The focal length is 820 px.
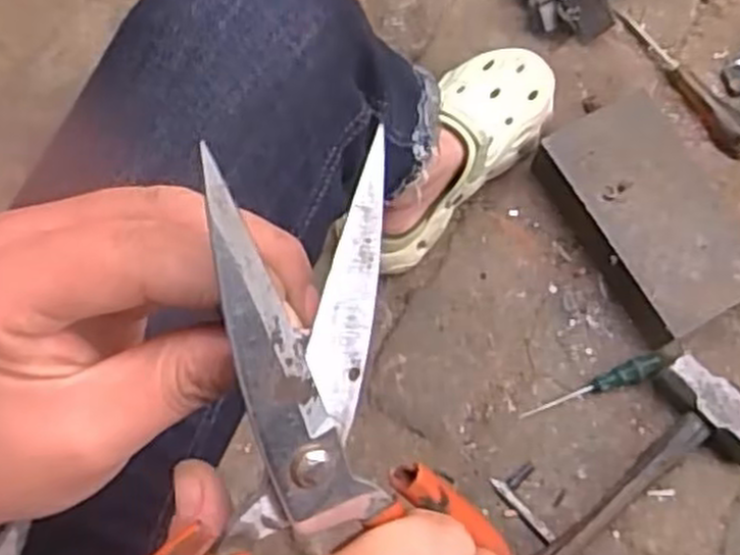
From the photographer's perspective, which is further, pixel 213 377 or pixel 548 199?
pixel 548 199

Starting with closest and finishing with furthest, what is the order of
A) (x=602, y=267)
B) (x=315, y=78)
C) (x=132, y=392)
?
1. (x=132, y=392)
2. (x=315, y=78)
3. (x=602, y=267)

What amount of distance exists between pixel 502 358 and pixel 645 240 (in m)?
0.17

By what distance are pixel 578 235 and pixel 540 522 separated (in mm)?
272

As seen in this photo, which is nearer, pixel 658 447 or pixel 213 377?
pixel 213 377

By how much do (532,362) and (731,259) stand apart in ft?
0.64

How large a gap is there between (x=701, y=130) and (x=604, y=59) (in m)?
0.12

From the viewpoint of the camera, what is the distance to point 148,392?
20.5 cm

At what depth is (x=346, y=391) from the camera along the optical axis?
0.21 metres

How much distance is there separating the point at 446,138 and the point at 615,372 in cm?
25.9

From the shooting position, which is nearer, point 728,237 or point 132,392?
point 132,392

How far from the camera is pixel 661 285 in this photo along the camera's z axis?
0.72 meters

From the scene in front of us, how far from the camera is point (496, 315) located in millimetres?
770

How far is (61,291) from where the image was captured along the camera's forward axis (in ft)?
0.62

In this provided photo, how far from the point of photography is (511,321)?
769 millimetres

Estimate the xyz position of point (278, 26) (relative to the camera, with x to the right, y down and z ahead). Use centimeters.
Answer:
(-3.8, -10.4, 33.7)

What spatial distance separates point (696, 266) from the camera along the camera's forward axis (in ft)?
2.35

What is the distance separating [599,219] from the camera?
0.75 meters

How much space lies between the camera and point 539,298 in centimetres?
77.4

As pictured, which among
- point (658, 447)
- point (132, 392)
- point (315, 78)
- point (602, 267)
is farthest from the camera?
point (602, 267)

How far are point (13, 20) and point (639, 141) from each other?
0.68 meters

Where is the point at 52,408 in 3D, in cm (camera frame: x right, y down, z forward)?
(-7.9, 3.3, 20.4)

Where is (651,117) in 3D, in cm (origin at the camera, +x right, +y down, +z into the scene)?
(26.2, -14.9, 76.4)
